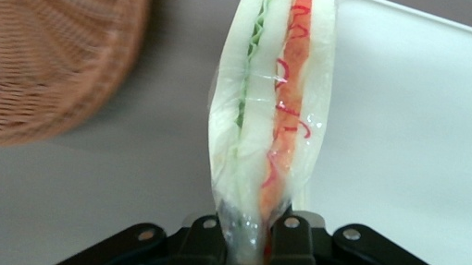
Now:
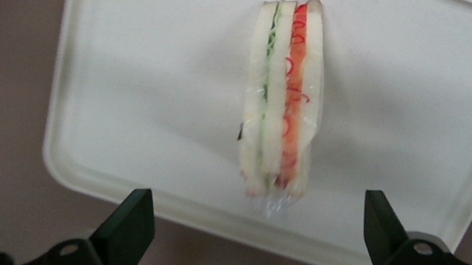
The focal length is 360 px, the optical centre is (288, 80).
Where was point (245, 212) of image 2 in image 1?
hidden
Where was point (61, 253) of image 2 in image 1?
on the gripper
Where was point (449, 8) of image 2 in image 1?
out of view
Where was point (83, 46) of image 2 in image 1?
hidden
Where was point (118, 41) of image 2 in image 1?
hidden
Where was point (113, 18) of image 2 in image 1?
hidden
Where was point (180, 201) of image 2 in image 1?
hidden
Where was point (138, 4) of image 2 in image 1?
[347, 90]
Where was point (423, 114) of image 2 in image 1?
out of view
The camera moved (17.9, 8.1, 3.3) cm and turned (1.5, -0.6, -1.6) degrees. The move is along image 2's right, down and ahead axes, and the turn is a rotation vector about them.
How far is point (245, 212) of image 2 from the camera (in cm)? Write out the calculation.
Same point in image 1: hidden, so can't triangulate
Depth ≈ 33.5 cm
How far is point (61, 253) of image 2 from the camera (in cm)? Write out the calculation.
Same point in image 1: it moves with the camera, so can't triangulate
Depth ≈ 10.1 cm
